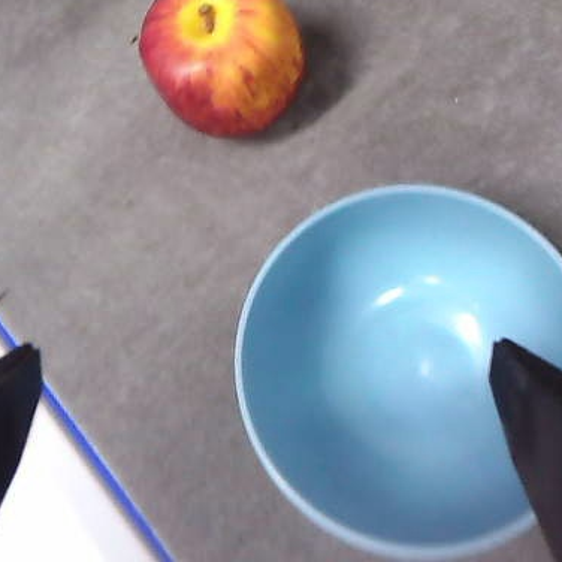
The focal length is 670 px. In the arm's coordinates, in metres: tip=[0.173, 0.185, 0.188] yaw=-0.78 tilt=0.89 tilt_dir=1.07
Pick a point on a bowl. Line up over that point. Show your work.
Bowl: at (419, 359)
Where the gripper would land: (394, 460)
Error right in the picture ≈ 0.012 m
Error up in the picture ≈ 0.039 m
Picture right, in the arm's axes = (cos(yaw), sin(yaw)) = (cos(-0.78), sin(-0.78)) = (0.711, -0.703)
Picture up, in the arm's axes = (-sin(yaw), cos(yaw)) = (0.703, 0.711)
Move = error right × picture right + error up × picture up = 0.012 × (0.711, -0.703) + 0.039 × (0.703, 0.711) = (0.036, 0.019) m
Goal = tip + move = (0.173, 0.185) + (0.036, 0.019) = (0.209, 0.204) m
Distance to move = √(0.036² + 0.019²) = 0.041 m
Lined up already (within 0.02 m)? 0.041 ≥ 0.02, so no
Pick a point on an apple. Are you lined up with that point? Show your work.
Apple: at (220, 53)
Where the gripper would land: (394, 460)
Error right in the picture ≈ -0.055 m
Error up in the picture ≈ 0.162 m
Picture right, in the arm's axes = (cos(yaw), sin(yaw)) = (cos(-0.78), sin(-0.78)) = (0.711, -0.703)
Picture up, in the arm's axes = (-sin(yaw), cos(yaw)) = (0.703, 0.711)
Move = error right × picture right + error up × picture up = -0.055 × (0.711, -0.703) + 0.162 × (0.703, 0.711) = (0.075, 0.154) m
Goal = tip + move = (0.173, 0.185) + (0.075, 0.154) = (0.248, 0.339) m
Distance to move = √(0.075² + 0.154²) = 0.171 m
Lined up (within 0.02 m)? 0.171 ≥ 0.02, so no
